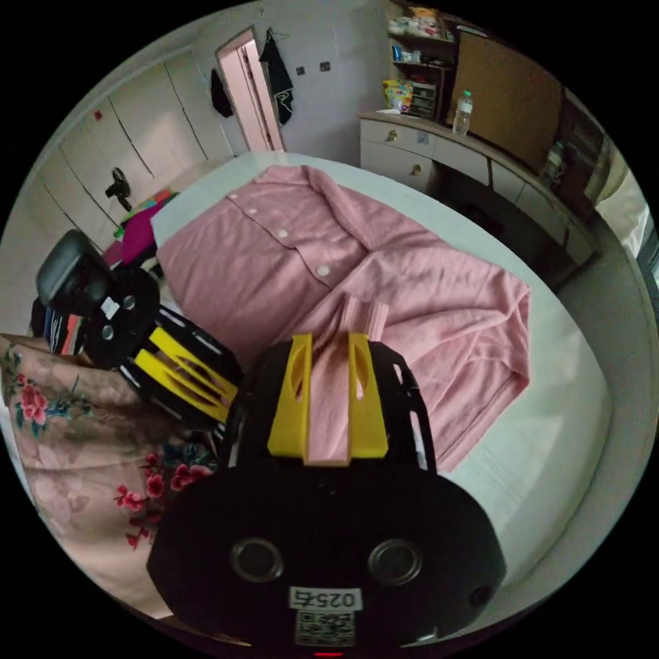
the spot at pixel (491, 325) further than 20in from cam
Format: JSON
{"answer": false}

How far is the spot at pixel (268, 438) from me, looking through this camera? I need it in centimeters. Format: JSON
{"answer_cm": 6.2}

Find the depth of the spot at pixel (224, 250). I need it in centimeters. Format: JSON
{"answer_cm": 27.9}

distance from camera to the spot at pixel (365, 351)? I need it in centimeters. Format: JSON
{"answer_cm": 10.2}

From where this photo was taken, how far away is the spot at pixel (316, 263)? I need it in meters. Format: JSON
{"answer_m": 0.247}

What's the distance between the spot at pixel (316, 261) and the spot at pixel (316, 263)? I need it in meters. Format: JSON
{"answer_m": 0.002}

